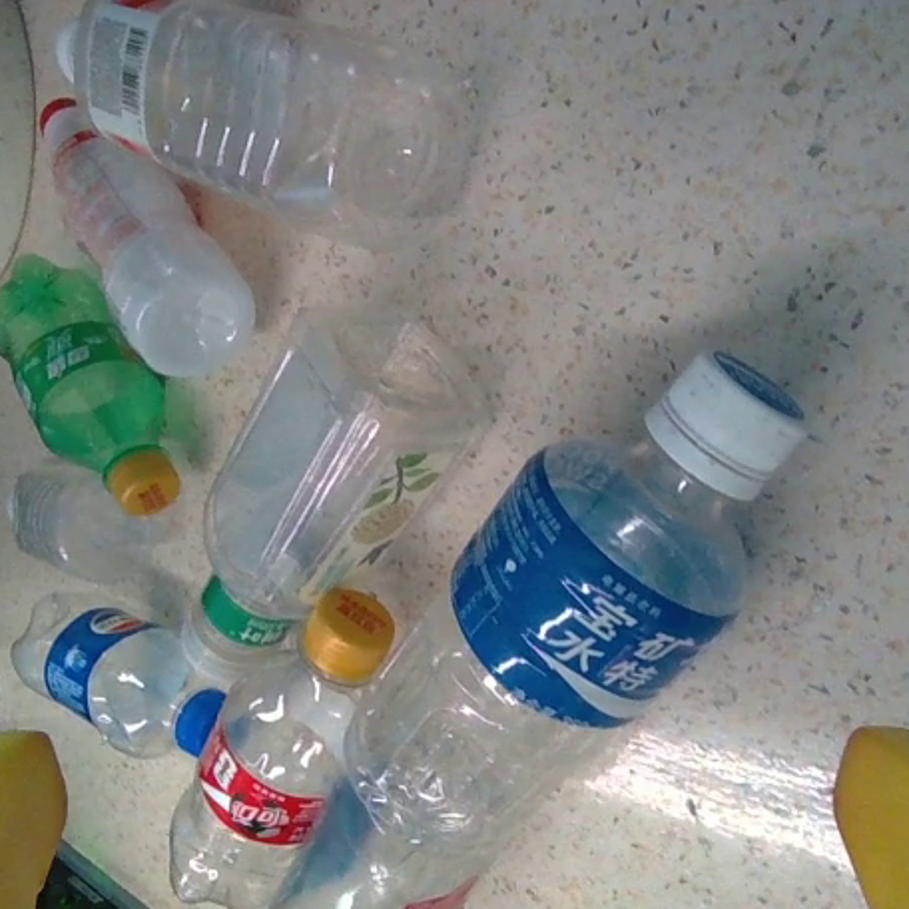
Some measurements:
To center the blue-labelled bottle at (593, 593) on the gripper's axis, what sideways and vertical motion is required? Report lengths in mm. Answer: right by 33; down by 26
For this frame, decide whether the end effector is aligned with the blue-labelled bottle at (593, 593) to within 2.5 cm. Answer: No
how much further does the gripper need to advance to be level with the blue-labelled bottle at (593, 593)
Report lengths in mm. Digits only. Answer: 75
